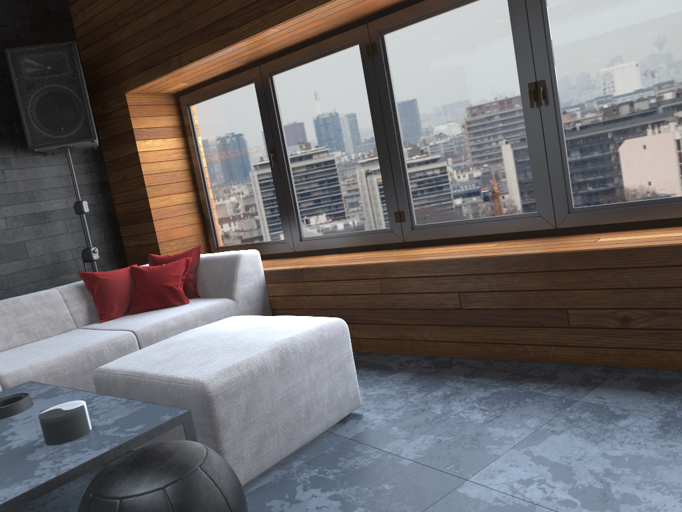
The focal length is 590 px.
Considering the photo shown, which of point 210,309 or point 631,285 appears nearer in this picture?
point 631,285

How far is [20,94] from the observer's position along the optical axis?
4.03 meters

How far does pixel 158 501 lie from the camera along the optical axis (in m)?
1.26

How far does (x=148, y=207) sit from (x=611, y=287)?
338 centimetres

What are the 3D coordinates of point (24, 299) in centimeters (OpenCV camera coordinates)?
(-184, 26, 345)

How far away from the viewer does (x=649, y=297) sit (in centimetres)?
246

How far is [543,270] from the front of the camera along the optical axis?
8.92ft

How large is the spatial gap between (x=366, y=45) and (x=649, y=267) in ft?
6.82

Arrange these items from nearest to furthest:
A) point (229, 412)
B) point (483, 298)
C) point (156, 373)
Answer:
point (229, 412)
point (156, 373)
point (483, 298)

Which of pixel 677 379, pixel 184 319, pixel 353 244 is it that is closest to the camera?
pixel 677 379

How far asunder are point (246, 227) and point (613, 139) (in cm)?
275

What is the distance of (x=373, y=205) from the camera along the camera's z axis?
382 cm

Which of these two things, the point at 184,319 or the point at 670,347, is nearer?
the point at 670,347

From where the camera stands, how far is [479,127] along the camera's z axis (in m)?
3.27

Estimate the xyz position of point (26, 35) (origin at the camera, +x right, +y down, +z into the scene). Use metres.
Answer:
(-2.35, -1.64, 4.42)

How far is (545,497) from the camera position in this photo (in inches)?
68.3

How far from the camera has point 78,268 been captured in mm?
4614

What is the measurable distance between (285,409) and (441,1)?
7.65 ft

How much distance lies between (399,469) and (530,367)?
103cm

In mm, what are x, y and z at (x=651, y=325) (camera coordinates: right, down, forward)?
(1300, 294, 2476)

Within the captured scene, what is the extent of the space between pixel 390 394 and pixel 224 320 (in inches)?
34.9

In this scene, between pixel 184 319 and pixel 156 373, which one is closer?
pixel 156 373

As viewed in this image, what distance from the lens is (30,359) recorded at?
2.88 meters
